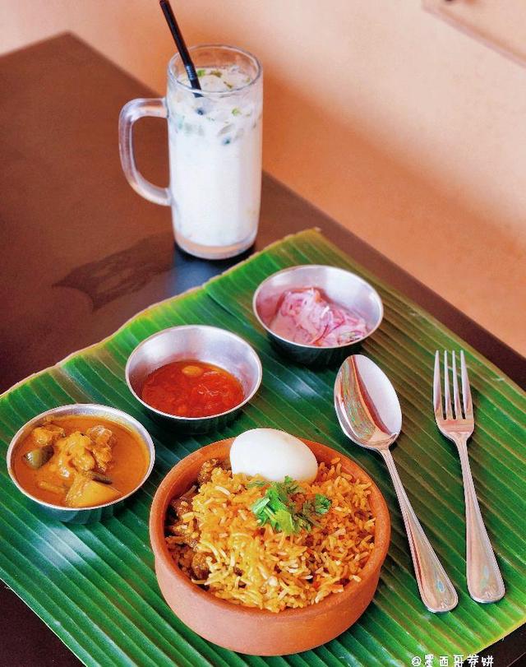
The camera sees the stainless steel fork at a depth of 839 mm.
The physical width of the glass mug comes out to 95 mm.
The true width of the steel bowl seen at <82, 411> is 77 mm.
